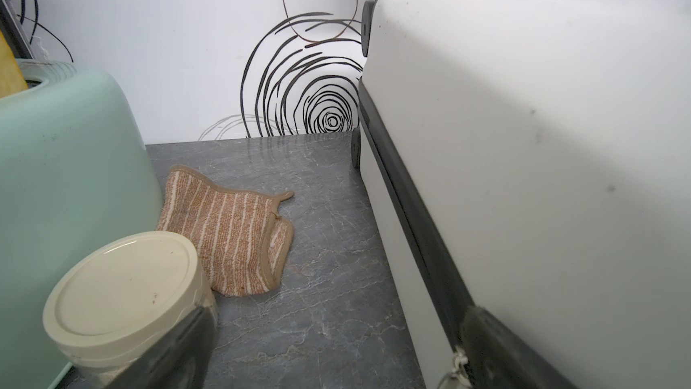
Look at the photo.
Prompt: To centre the cream-lidded jar by extending the frame, which side should I extend, right or left?
Response: left

Prompt: Would a sideways shift to the camera's left take the gripper toward or away from the cream-lidded jar?
Response: toward

